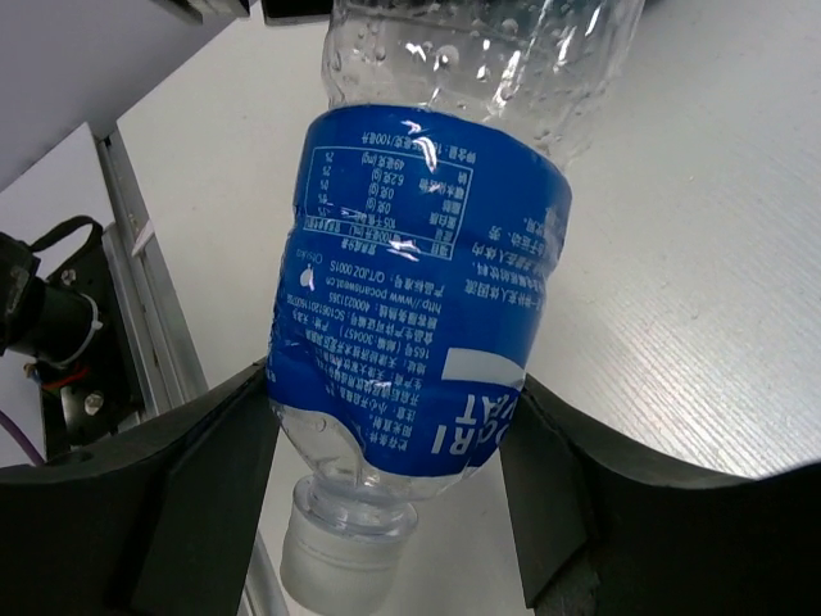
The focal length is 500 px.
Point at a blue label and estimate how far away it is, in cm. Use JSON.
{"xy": [426, 240], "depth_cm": 8.7}
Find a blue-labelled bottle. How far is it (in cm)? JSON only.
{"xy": [431, 199], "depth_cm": 8.5}
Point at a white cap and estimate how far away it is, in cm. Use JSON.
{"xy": [338, 574], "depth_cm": 11.3}
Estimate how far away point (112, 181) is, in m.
0.55
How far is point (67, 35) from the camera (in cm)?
53.2
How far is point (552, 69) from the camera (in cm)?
9.2
